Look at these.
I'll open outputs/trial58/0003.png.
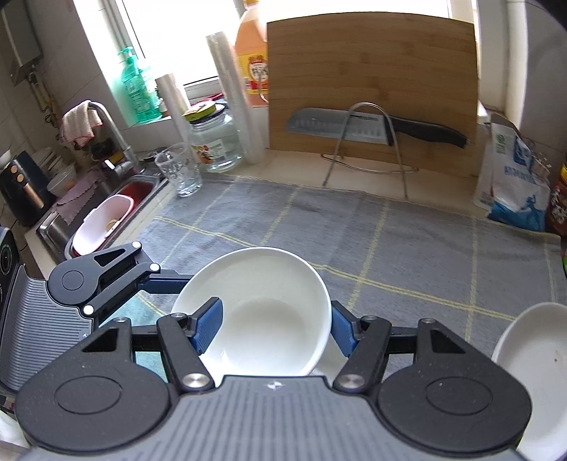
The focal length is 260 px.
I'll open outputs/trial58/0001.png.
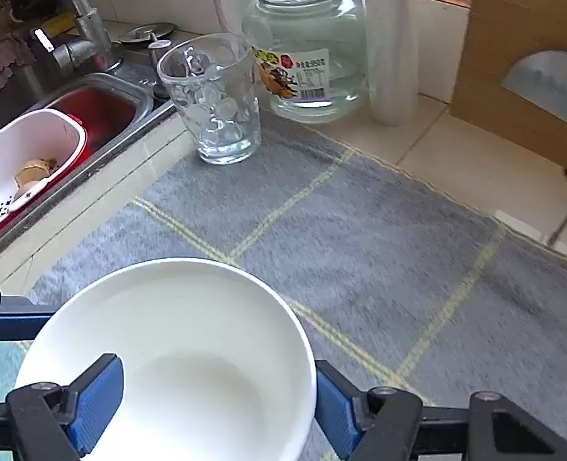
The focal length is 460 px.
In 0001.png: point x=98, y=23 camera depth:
57.3 centimeters.
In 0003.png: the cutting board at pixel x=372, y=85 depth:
32.9 centimeters.
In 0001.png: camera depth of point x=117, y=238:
37.2 centimeters.
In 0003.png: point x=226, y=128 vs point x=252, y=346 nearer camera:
Point x=252, y=346.
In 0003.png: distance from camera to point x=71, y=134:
56.6 centimeters.
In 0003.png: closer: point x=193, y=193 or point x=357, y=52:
Point x=357, y=52.
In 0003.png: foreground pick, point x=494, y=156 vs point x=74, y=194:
Point x=494, y=156.
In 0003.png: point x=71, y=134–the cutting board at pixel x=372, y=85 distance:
79.7 centimeters.
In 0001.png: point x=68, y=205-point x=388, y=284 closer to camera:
Point x=388, y=284.
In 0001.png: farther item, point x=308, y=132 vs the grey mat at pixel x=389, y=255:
Point x=308, y=132.
